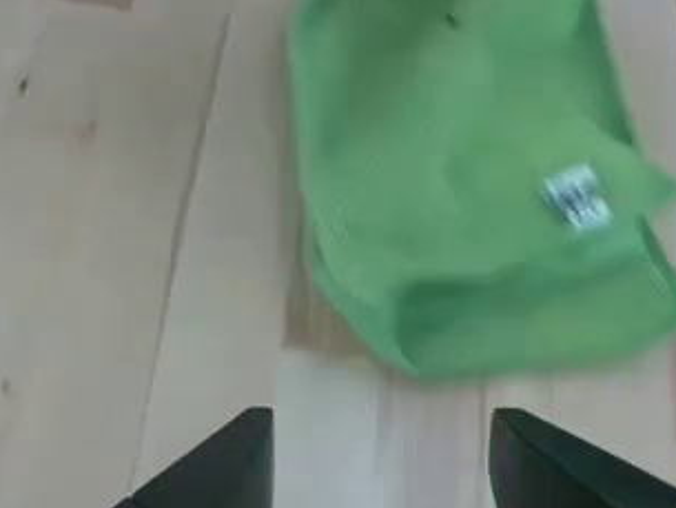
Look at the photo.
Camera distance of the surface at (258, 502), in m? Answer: 0.086
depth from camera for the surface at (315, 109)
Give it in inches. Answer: 11.7
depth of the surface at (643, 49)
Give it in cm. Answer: 36.2
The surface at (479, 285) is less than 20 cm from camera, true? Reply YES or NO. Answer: NO
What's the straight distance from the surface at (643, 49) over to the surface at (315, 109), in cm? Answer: 17.5
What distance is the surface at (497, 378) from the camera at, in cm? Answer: 27.3
